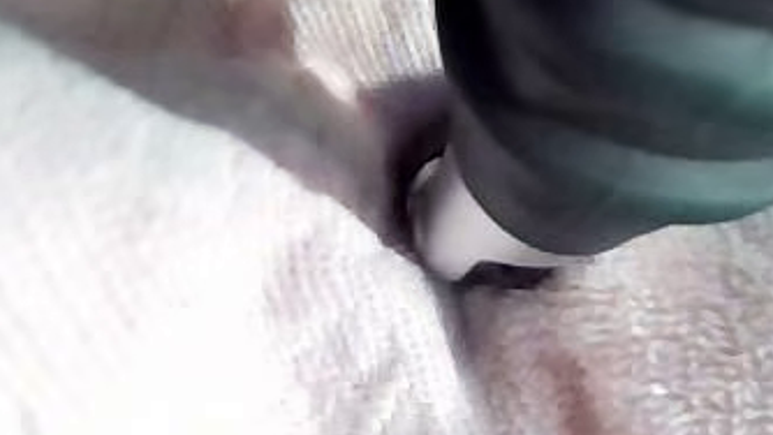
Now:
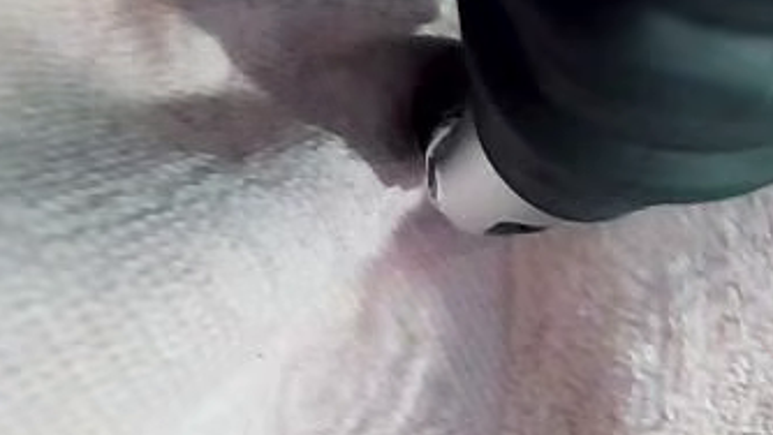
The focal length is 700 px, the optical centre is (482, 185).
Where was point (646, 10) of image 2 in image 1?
on the gripper
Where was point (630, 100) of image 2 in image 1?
on the gripper
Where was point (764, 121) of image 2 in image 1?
on the gripper
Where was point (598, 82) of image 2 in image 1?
on the gripper
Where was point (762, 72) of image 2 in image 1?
on the gripper
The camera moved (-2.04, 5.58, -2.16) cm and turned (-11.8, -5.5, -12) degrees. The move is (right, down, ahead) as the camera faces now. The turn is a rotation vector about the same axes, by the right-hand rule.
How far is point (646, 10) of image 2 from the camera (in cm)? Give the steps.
In image 1: it moves with the camera, so can't triangulate
Depth by eye ≈ 6.3 cm
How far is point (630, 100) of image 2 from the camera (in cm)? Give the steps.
In image 1: it moves with the camera, so can't triangulate
Depth by eye ≈ 7.4 cm
